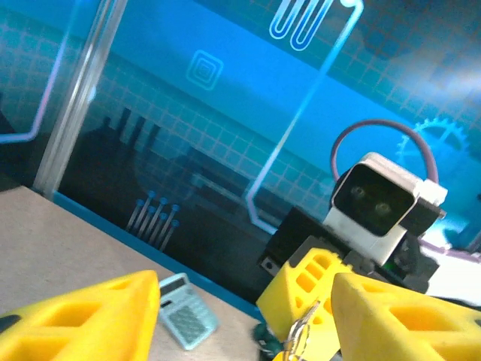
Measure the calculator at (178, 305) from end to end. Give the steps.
Real size ≈ 14.7 cm
Opposite edges: (161, 280), (203, 339)
Size in the image = sqrt((203 - 161)^2 + (339 - 280)^2) = 72 px
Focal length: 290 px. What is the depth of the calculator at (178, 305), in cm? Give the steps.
Distance from the camera = focal length * real size / size in the image = 290 * 14.7 / 72 = 59.2 cm
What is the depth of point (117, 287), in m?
0.08
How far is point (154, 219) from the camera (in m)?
0.79
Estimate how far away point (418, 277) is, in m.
0.30
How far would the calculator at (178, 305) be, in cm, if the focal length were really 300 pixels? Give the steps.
Distance from the camera = focal length * real size / size in the image = 300 * 14.7 / 72 = 61.2 cm
